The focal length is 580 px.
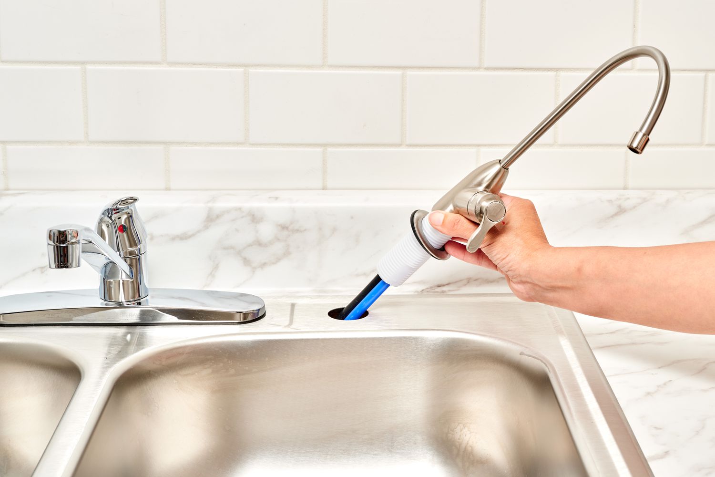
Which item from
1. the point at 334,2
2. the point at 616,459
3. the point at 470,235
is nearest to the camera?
the point at 616,459

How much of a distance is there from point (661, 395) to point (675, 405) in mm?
17

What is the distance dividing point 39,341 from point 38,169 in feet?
0.87

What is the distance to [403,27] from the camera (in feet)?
2.39

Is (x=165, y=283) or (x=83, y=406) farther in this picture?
(x=165, y=283)

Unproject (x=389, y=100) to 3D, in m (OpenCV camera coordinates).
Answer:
(0.04, -0.18, 0.74)

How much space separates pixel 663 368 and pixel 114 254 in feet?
1.81

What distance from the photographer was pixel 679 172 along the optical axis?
2.55ft

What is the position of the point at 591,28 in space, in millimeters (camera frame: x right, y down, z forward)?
(299, -268, 738)

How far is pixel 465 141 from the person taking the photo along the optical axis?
76 cm

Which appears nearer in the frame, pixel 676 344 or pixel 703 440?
pixel 703 440

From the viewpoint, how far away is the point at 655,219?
0.74m

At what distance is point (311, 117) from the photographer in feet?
2.44

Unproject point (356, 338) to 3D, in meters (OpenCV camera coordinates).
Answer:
(0.00, 0.10, 0.60)

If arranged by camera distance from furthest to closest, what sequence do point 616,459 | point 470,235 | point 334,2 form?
point 334,2
point 470,235
point 616,459

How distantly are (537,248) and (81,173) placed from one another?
0.57 metres

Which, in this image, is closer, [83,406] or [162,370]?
[83,406]

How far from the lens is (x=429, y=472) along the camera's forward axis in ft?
1.90

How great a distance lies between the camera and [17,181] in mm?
741

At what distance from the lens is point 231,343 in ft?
1.94

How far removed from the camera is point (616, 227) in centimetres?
74

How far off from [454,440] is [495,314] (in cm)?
15

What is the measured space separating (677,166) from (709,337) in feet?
0.85
